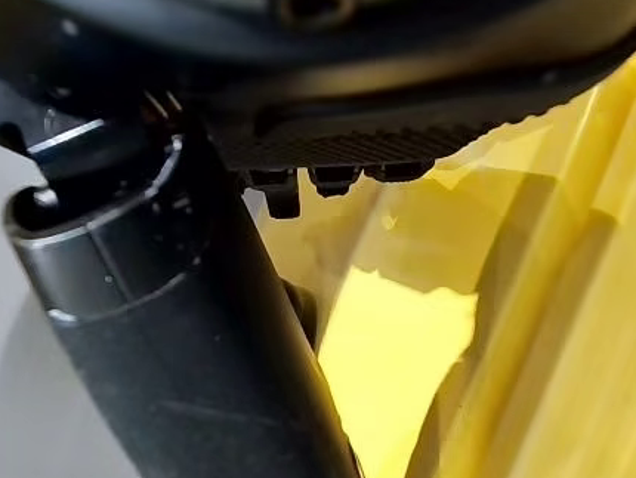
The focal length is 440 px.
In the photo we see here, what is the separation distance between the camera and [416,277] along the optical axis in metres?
0.145

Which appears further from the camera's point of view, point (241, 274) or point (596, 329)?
point (596, 329)

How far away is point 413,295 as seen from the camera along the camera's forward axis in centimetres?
14.3

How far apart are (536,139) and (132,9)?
10.5 centimetres

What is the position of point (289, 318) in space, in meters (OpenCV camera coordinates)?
(-0.004, 0.012, 0.069)

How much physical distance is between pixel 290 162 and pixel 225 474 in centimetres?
5.1

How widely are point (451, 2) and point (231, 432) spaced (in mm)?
58

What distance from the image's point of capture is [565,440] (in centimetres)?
9.3

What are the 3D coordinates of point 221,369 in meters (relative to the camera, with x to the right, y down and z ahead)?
(-0.013, 0.018, 0.060)

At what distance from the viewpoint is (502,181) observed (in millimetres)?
126

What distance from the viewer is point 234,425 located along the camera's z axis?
6.2 centimetres

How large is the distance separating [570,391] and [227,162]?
8.1 cm

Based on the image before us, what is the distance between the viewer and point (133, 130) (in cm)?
5.4

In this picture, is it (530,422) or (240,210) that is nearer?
(240,210)

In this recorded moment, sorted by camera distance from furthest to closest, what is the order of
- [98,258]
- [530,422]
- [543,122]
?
[543,122] → [530,422] → [98,258]

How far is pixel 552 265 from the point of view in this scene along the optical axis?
0.337 feet

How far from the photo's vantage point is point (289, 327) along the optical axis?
0.067 m

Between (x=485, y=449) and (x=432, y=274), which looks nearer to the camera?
(x=485, y=449)

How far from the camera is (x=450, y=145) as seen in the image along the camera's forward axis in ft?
0.253

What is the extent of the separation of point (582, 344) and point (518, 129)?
0.061 m

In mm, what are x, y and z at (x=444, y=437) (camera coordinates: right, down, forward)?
(30, 47, 105)

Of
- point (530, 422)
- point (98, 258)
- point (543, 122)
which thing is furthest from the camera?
point (543, 122)

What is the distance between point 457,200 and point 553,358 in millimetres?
60
